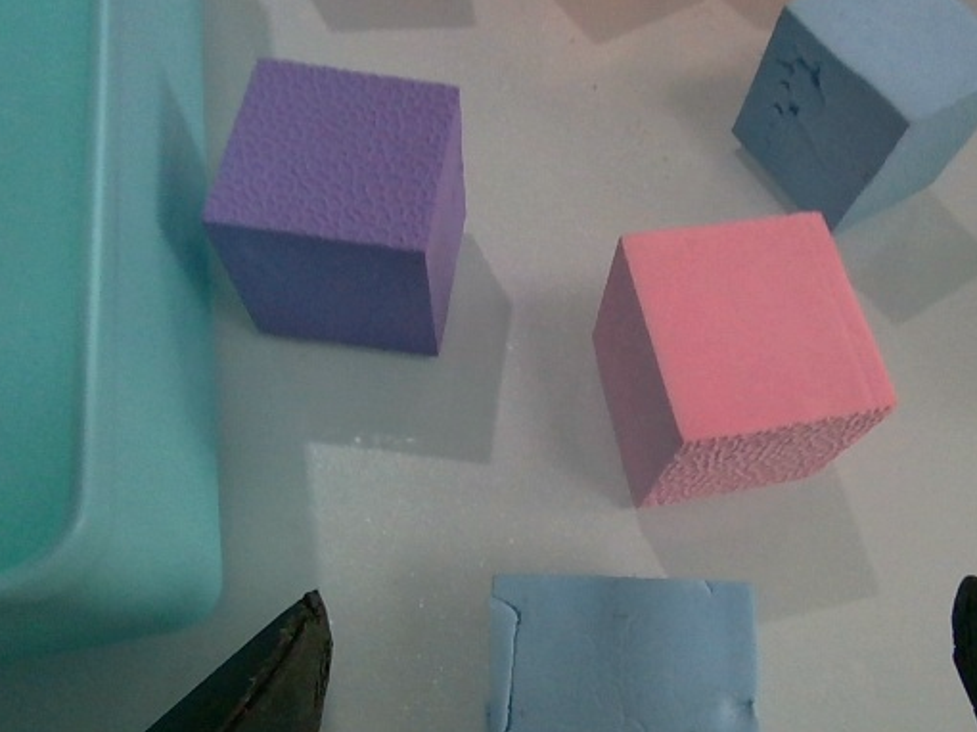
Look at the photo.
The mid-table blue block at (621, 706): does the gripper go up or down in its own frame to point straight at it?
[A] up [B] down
[B] down
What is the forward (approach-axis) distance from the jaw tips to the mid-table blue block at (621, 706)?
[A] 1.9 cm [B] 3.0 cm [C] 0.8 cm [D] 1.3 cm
[B] 3.0 cm
